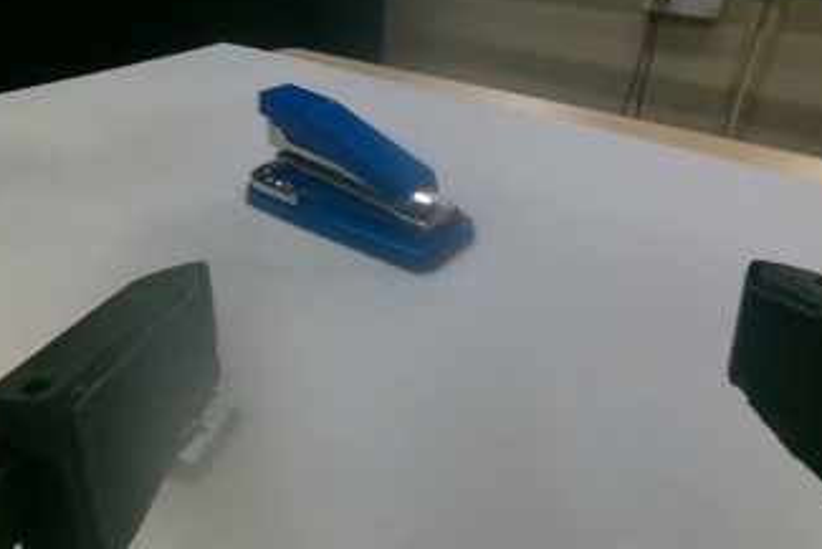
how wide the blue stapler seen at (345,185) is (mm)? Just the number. 60
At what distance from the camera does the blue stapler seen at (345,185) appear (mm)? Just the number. 288
